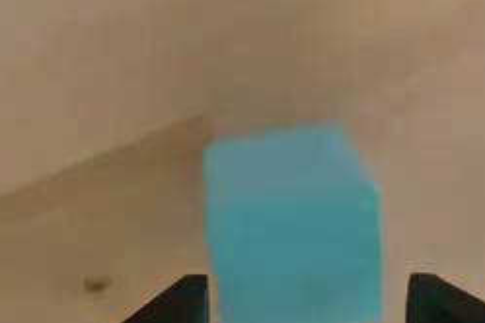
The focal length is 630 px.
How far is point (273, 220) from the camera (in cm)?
11.8
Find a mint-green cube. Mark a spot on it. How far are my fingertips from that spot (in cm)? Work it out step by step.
Where the fingertips would meet: at (298, 304), depth ~ 11.0 cm
Mint-green cube: at (289, 234), depth ~ 11.9 cm
Forward = object depth - fingertip depth = 11.9 - 11.0 = 0.9 cm
Right of the fingertips ~ -0.1 cm
Down from the fingertips ~ -1.2 cm
Straight-line distance = sqrt(forward**2 + right**2 + down**2) = sqrt(0.9**2 + (-0.1)**2 + (-1.2)**2) = 1.5 cm
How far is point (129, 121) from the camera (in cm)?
15.7
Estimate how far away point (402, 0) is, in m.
0.151
